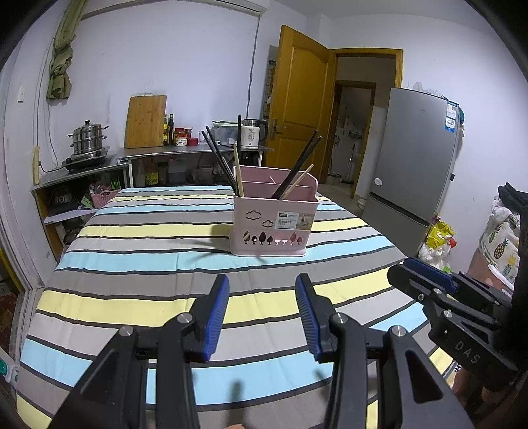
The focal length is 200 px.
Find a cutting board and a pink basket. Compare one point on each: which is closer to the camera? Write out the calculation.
Cutting board: pixel (145, 122), depth: about 124.0 cm
Pink basket: pixel (274, 228), depth: about 34.2 cm
Comparison: 34.2 < 124.0
Answer: pink basket
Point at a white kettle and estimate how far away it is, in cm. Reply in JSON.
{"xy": [249, 132], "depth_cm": 141.2}
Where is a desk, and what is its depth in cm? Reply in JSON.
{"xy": [139, 264], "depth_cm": 28.9}
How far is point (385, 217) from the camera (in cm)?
114.1
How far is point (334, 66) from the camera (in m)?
1.587
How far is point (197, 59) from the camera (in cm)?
122.4
